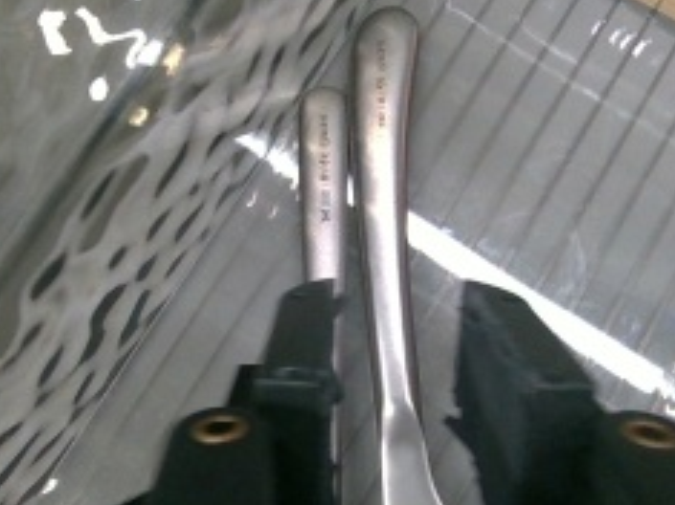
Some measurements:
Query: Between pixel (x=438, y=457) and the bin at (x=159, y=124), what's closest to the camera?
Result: the bin at (x=159, y=124)
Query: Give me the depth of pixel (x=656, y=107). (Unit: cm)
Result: 17.1 centimeters
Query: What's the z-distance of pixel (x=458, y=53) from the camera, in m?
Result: 0.174 meters
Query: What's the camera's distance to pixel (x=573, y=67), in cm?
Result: 17.3 centimeters
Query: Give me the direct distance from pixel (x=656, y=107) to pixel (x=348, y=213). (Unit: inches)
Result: 3.5 inches
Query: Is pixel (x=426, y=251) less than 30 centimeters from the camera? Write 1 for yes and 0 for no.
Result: 1
